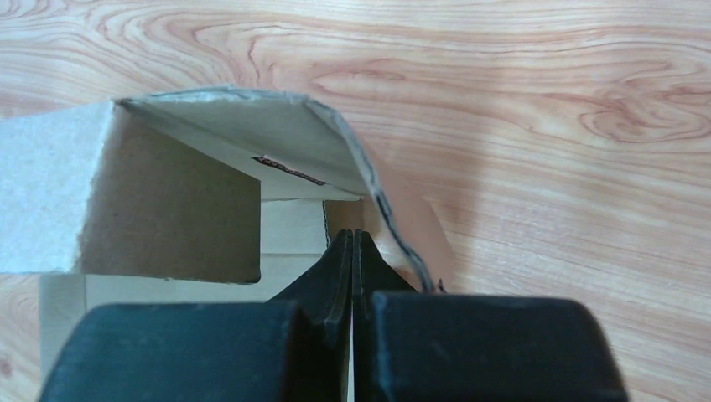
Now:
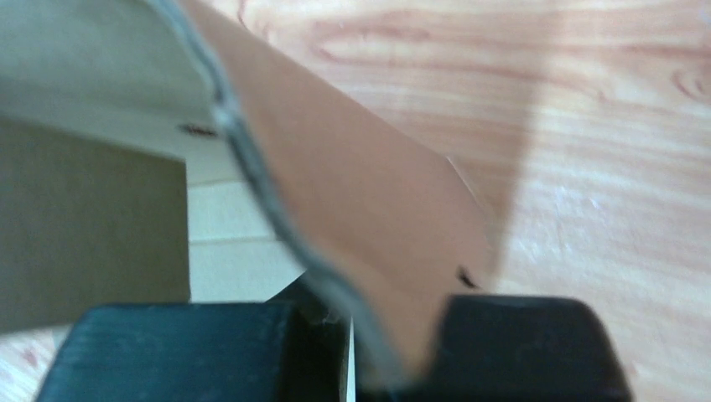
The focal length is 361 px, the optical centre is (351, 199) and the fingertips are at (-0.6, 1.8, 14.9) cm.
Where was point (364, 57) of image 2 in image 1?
[352, 92]
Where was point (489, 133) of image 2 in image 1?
[450, 155]
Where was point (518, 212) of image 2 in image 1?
[473, 217]
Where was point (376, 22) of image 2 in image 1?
[363, 66]
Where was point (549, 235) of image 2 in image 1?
[496, 236]
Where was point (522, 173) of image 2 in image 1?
[475, 186]
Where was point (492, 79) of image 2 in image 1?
[452, 113]
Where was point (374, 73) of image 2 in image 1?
[360, 105]
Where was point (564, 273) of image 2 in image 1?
[508, 266]
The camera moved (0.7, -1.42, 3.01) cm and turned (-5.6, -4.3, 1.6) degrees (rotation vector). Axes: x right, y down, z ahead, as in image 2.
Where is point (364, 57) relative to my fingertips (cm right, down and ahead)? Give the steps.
Match in image 1: (352, 92)
Lens distortion: small
Corrected for the turn = (352, 92) rotated by (5.6, 4.3, -1.6) degrees = (376, 52)
Shift in x = 376 - 364 = 12 px
Pixels from centre = 376 - 351 = 25 px
Depth = (focal length × move right - pixels from centre × move ahead) / shift = (361 × 0.7 - 25 × 3.01) / 12 = (252.7 - 75.25) / 12 = 177.45 / 12 = 14.8 cm
Right of the camera = (x - centre x) × depth / focal length = (364 - 351) × 14.8 / 361 = 0.5 cm
Down from the camera = (y - centre y) × depth / focal length = (57 - 199) × 14.8 / 361 = -5.8 cm
From the fingertips = (right, down, depth) - fingertips = (0.5, -5.8, 14.8) - (-0.6, 1.8, 14.9) = (1.1, -7.6, -0.1) cm
Would the fingertips close on that exact spot? no
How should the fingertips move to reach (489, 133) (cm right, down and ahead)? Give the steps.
Match in image 1: (450, 155)
Lens distortion: small
Corrected for the turn = (450, 155) rotated by (5.6, 4.3, -1.6) degrees = (480, 114)
Shift in y = 114 - 133 = -19 px
Pixels from centre = 114 - 199 = -85 px
Depth = (focal length × move down - pixels from centre × move ahead) / shift = (361 × (-1.42) - (-85) × 3.01) / (-19) = (-512.62 - (-255.85)) / (-19) = -256.77 / (-19) = 13.5 cm
Right of the camera = (x - centre x) × depth / focal length = (489 - 351) × 13.5 / 361 = 5.2 cm
Down from the camera = (y - centre y) × depth / focal length = (133 - 199) × 13.5 / 361 = -2.5 cm
From the fingertips = (right, down, depth) - fingertips = (5.2, -2.5, 13.5) - (-0.6, 1.8, 14.9) = (5.8, -4.3, -1.4) cm
Would the fingertips close on that exact spot? no
